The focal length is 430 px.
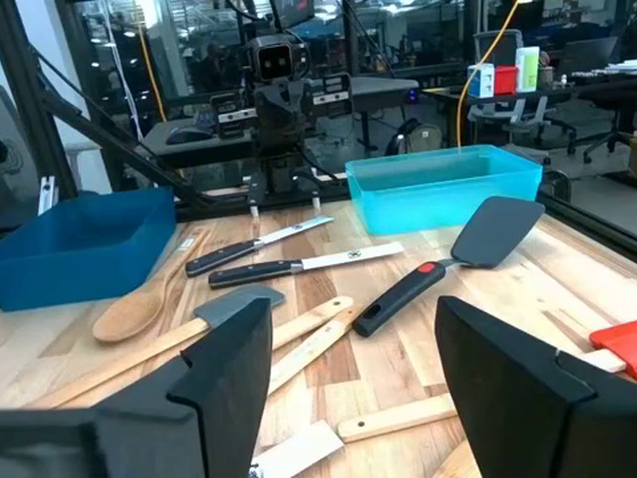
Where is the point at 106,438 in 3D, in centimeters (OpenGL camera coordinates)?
(-1.8, -1.7, -3.7)

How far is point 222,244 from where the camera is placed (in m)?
0.63

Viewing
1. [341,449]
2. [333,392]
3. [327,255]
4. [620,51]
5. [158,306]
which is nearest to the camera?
[341,449]

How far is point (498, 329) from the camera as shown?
0.08 metres

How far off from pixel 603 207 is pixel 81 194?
297.2 cm

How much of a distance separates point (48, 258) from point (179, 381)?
50.6cm

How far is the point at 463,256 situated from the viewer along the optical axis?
1.633ft

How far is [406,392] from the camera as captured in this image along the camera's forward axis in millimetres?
323

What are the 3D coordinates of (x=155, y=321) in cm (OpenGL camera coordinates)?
(-17.2, -8.8, -45.6)

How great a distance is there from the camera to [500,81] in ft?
7.31

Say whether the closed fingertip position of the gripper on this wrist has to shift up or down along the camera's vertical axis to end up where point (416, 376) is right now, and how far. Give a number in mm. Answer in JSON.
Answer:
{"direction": "down", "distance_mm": 90}

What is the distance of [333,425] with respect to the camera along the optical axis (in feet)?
0.99

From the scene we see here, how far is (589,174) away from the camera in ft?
10.88

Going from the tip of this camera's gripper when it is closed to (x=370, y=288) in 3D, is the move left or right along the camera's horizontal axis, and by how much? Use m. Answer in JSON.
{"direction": "right", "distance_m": 0.046}

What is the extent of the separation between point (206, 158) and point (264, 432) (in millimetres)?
922

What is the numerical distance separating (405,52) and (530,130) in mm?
1244

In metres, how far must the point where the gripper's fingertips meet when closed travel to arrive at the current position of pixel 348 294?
0.36

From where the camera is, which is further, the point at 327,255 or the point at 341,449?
the point at 327,255

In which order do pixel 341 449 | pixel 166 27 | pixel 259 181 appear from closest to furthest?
pixel 341 449 < pixel 259 181 < pixel 166 27

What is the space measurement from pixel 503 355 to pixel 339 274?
0.43m

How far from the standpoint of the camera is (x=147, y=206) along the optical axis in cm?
72.0

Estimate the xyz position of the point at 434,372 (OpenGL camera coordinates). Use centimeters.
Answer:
(9.2, -10.6, -34.0)

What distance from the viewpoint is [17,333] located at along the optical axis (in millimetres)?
462

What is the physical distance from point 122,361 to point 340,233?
1.109 ft

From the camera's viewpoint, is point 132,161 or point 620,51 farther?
point 620,51

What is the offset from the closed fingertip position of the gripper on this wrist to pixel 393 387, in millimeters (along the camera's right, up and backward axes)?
(46, -95, -220)

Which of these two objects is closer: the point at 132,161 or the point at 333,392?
the point at 333,392
